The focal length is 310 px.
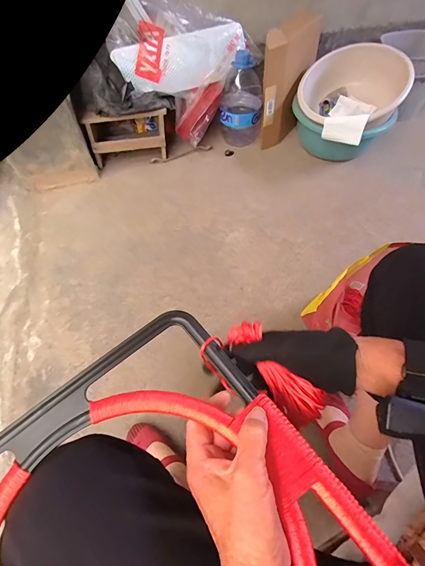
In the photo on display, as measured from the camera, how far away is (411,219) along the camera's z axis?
102.6 centimetres

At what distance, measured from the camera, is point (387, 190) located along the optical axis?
1080 millimetres

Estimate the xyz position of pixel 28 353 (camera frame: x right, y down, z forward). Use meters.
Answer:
(-0.505, 0.194, 0.851)

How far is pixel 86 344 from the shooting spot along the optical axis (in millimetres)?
868

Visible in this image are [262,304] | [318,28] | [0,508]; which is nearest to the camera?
[0,508]

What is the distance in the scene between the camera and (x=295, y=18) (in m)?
1.097

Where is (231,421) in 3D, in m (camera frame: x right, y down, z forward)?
(0.017, 0.125, 0.281)

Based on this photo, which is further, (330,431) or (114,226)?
(114,226)

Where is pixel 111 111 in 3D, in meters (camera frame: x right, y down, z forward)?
(-0.326, -0.556, 1.004)

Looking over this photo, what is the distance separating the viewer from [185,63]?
3.512ft

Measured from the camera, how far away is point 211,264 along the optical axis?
0.990 m

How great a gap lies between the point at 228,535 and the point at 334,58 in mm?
1355

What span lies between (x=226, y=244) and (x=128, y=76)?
647mm

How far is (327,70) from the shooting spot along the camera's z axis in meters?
1.131

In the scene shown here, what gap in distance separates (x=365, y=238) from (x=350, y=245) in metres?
0.059

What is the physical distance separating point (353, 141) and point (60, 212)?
1032 mm

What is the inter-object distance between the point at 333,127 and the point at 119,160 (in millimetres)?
807

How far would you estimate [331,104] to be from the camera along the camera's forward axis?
1.135 meters

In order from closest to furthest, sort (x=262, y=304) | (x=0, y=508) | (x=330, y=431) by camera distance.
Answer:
(x=0, y=508) < (x=330, y=431) < (x=262, y=304)

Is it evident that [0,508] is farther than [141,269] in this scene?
No

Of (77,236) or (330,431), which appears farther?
(77,236)

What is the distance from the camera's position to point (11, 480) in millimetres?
265

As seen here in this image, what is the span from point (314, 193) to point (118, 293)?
0.741 m
